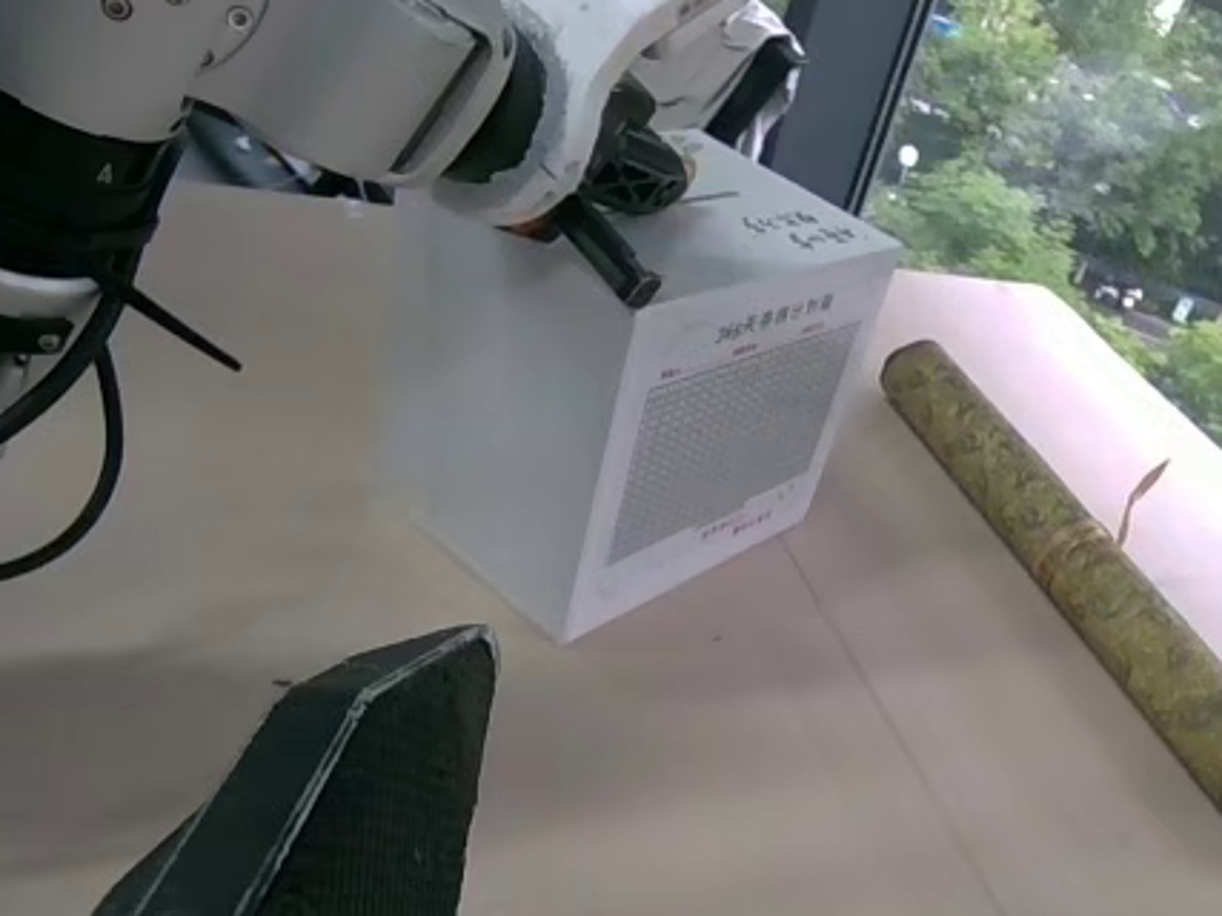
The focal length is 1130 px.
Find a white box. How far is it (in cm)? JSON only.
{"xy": [593, 450], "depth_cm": 38.3}
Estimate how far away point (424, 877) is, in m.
0.083
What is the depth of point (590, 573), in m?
0.415
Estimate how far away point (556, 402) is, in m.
0.383
